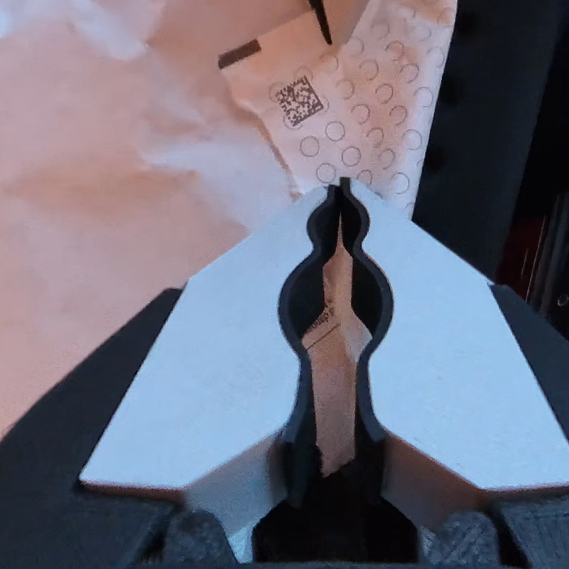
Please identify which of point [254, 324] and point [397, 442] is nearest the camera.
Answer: point [397, 442]
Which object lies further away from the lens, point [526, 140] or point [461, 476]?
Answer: point [526, 140]
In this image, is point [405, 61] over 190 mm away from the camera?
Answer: nope
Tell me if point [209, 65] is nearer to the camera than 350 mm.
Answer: yep
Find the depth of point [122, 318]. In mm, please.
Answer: 179 mm
